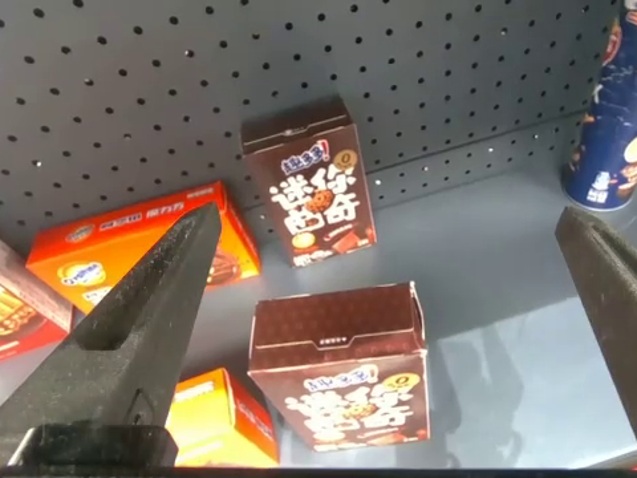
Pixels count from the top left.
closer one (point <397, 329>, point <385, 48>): point <397, 329>
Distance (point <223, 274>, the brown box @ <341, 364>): 26 centimetres
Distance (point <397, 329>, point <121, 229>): 28 centimetres
